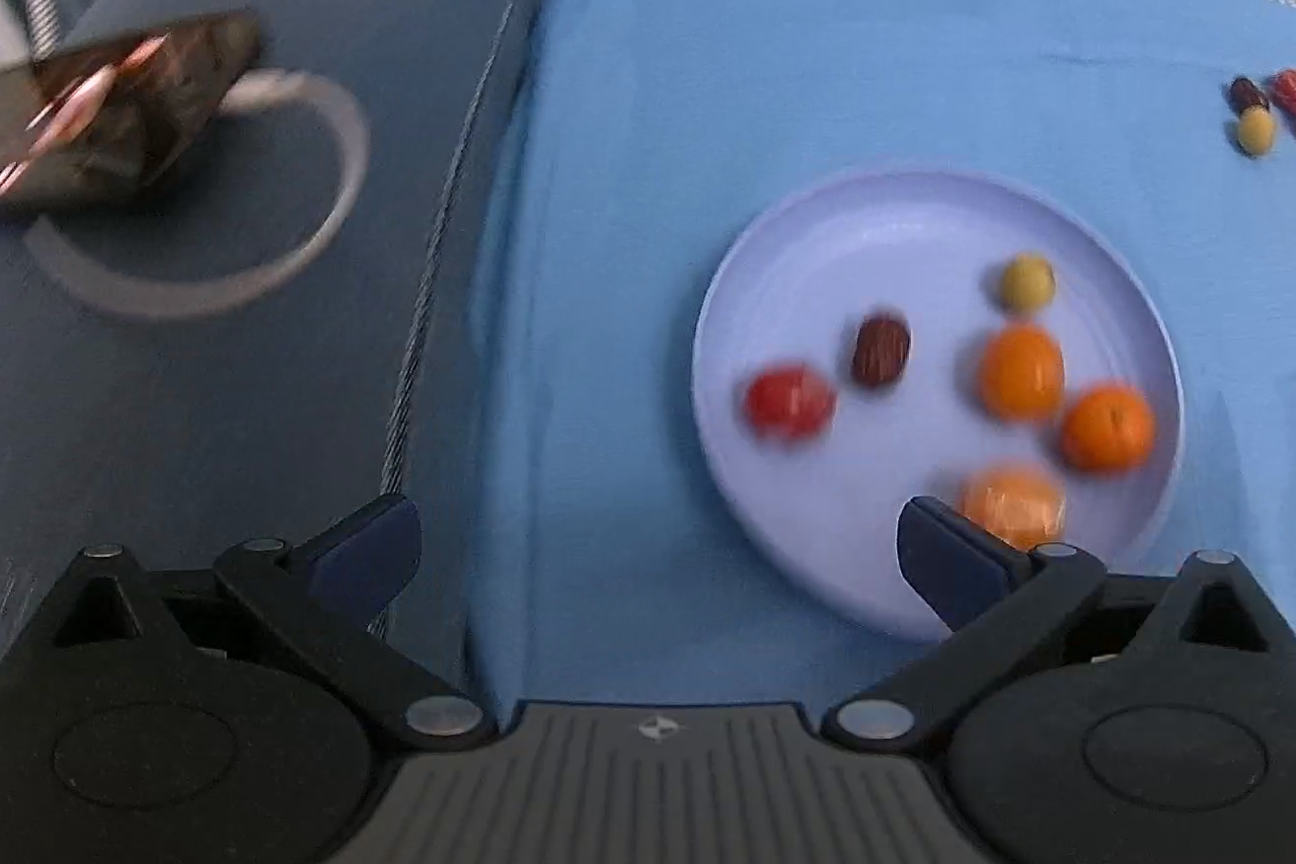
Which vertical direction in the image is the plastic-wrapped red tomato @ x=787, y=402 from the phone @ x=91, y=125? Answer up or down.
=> Down
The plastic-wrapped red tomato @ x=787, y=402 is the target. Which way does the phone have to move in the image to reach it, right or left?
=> Right
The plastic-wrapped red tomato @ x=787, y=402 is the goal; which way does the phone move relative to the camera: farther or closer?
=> Farther
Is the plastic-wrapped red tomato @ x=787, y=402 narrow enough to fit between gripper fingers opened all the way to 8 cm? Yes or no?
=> Yes
